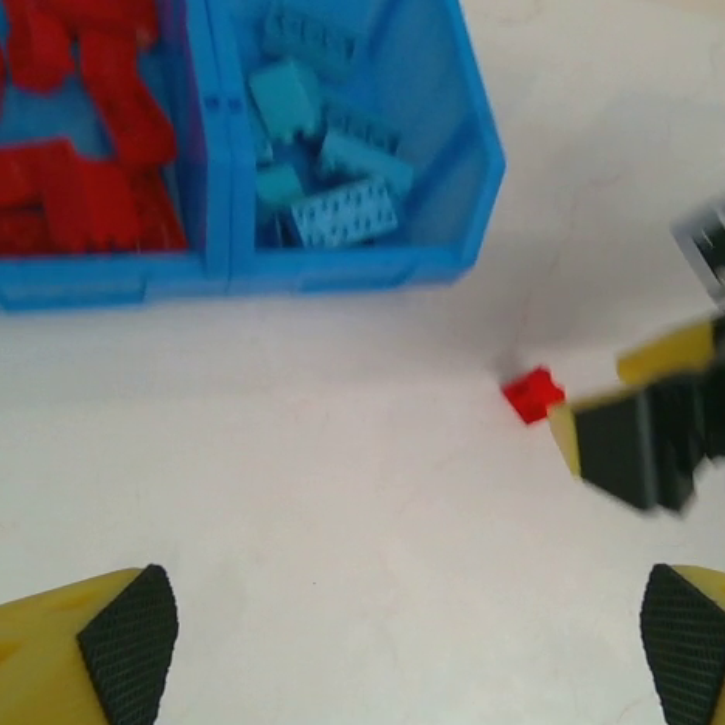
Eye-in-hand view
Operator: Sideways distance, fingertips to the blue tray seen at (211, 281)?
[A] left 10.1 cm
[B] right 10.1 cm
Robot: A
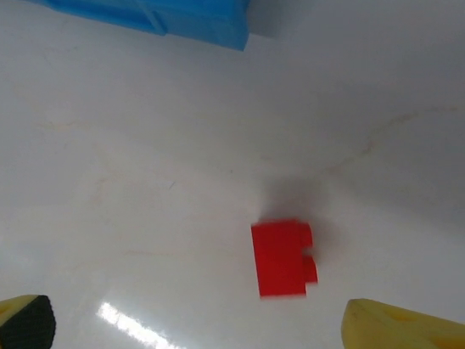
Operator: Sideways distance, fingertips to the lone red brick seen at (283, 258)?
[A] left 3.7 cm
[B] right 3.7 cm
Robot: B
